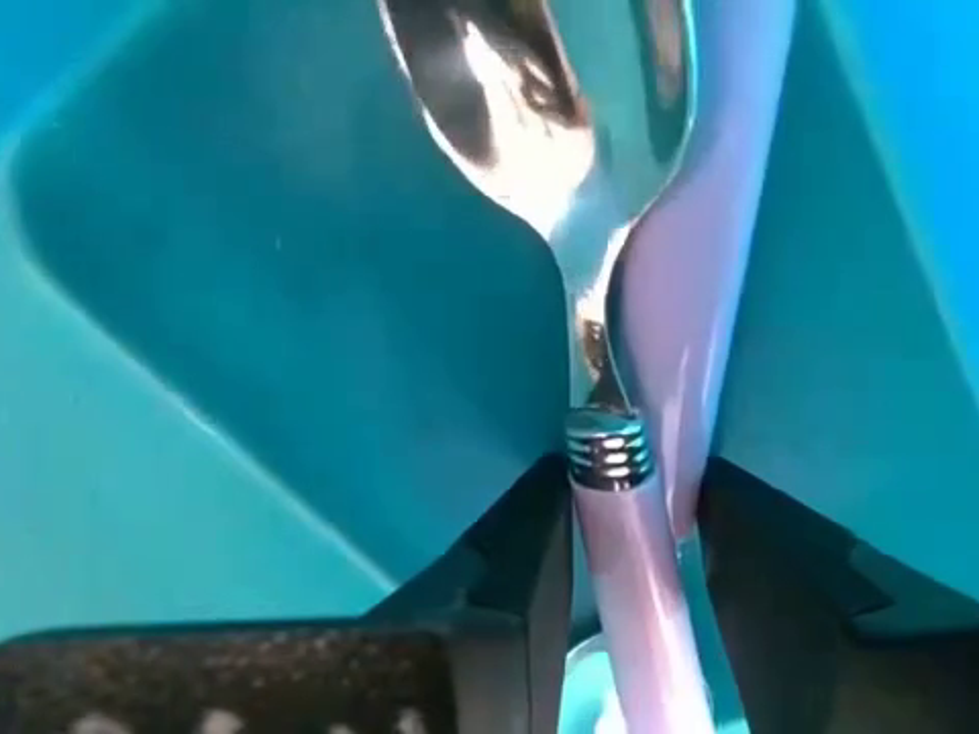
Q1. Where's the spoon relative to the claw, left or right?
A1. left

Q2. The gripper should point straight at the pale purple handle near (649, 643). How far must it move in each in-plane direction? A rough figure will do.
A2. 0 cm to the left, then 2 cm down

Q3. Up or down in my own frame, to aim at the spoon?
A3. up

Q4. How much distance separates the camera from the pale purple handle near (649, 643)? A rough figure will do.
A4. 10 cm

Q5. Find the depth of the spoon. A rough figure will do.
A5. 8 cm

